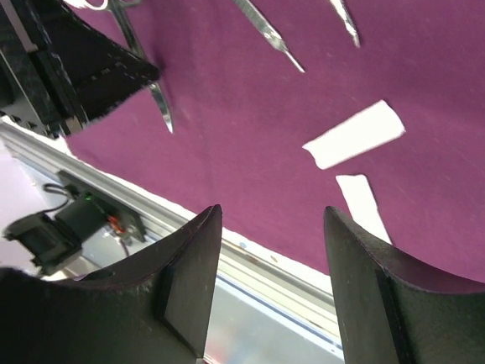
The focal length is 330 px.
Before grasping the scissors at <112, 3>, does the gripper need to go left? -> Yes
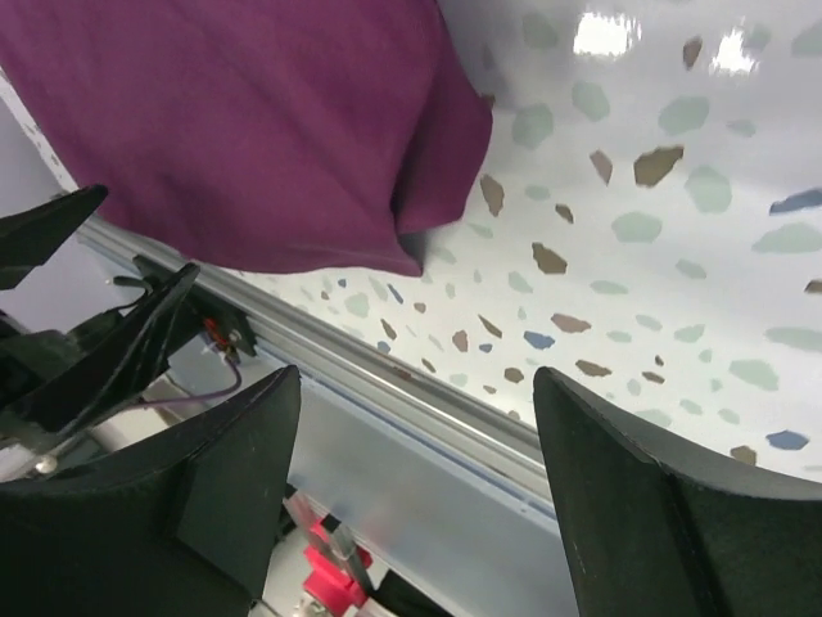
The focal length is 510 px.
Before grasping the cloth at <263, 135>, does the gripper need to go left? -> Yes
